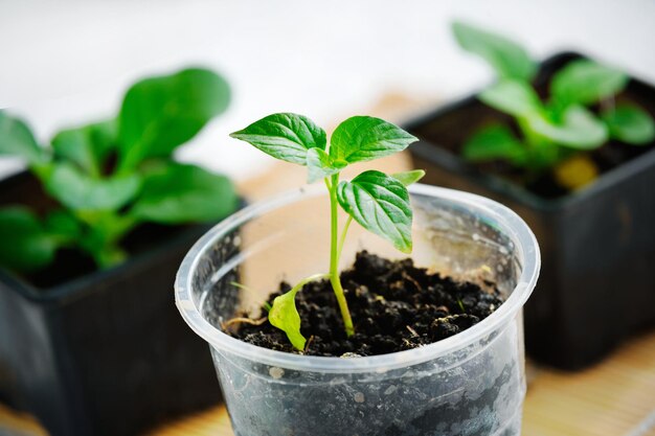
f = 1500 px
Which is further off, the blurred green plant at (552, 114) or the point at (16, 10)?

the point at (16, 10)

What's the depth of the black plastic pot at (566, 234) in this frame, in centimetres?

48.6 centimetres

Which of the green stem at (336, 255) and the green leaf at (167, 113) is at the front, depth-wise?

the green stem

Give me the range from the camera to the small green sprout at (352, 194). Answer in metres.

0.340 metres

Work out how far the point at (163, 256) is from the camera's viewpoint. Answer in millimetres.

484 millimetres

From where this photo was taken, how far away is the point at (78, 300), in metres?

0.469 metres

